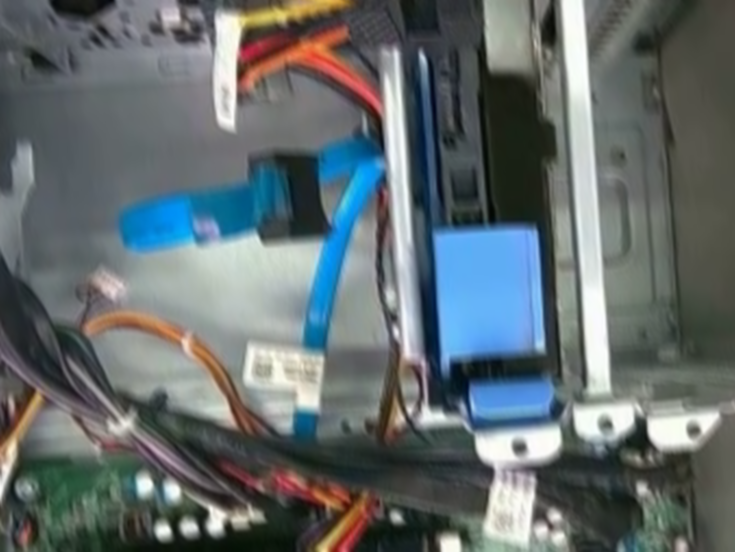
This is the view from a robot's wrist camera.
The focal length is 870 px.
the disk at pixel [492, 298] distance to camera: 17 cm.
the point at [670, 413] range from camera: 17 cm.
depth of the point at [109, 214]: 34 cm.
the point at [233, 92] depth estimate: 20 cm.
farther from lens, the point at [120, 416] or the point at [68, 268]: The point at [68, 268].
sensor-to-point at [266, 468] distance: 26 cm.
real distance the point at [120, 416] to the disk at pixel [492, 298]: 13 cm.
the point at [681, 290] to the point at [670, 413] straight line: 16 cm.
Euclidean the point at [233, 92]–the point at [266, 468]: 11 cm.
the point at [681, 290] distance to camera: 31 cm.
